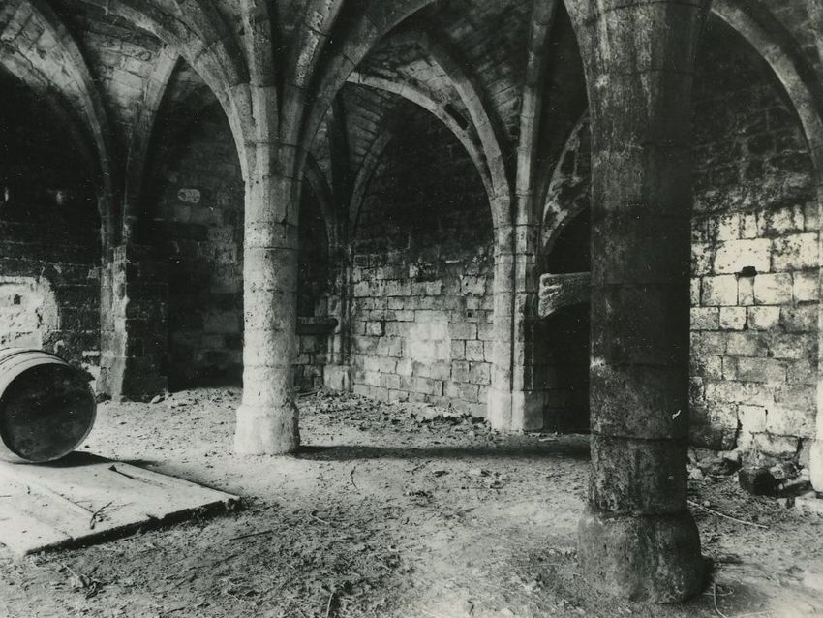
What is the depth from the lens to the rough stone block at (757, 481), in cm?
496.9
